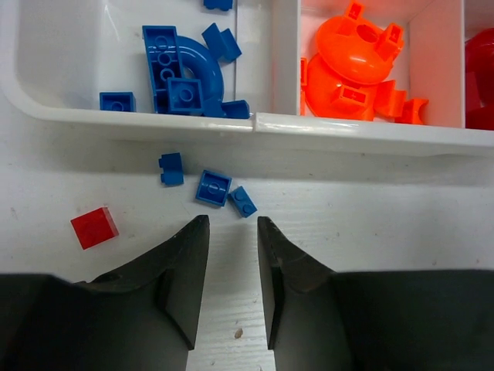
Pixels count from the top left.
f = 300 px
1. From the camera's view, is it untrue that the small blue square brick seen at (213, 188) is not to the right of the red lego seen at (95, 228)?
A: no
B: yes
B
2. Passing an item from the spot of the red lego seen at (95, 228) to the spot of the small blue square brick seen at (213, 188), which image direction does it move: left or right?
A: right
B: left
A
